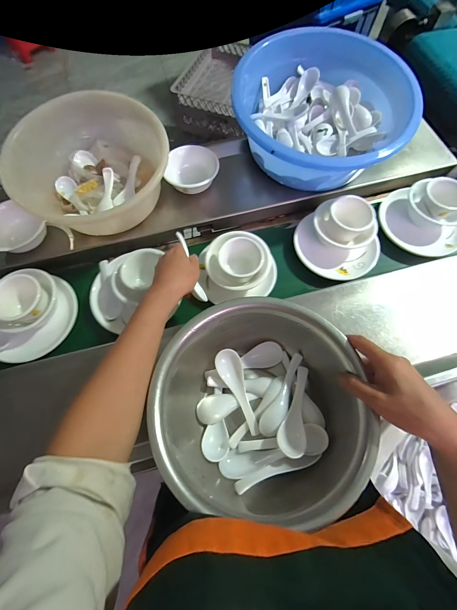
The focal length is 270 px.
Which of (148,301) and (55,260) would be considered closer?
(148,301)

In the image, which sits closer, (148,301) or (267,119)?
(148,301)

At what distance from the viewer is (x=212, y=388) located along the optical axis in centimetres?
39.3

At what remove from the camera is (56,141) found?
1.680ft

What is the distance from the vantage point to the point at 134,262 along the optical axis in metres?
0.47

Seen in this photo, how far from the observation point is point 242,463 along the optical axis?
34.4 centimetres

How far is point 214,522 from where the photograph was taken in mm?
228

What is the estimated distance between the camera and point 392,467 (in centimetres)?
55.0

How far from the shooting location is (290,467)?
0.33 m

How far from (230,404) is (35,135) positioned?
56.7cm

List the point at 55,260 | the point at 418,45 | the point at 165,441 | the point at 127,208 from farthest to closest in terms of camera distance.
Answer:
the point at 418,45 → the point at 55,260 → the point at 127,208 → the point at 165,441

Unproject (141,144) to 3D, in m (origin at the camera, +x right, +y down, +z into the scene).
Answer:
(-0.170, -0.313, 0.528)

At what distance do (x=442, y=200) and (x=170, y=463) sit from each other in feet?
2.08

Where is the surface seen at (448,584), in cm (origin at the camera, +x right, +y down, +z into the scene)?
(14.1, 17.9, 17.3)

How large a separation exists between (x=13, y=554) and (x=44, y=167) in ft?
1.88

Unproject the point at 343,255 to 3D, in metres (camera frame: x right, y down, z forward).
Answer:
(0.223, -0.096, 0.526)

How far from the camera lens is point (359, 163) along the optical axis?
46.9cm

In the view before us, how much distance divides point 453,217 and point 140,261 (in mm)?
605

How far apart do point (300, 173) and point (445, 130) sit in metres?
0.65

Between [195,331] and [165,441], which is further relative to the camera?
[195,331]

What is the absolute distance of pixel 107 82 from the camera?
2004 millimetres

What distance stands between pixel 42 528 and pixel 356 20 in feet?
6.31

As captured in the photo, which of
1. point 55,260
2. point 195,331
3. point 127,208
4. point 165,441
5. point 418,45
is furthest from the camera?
point 418,45
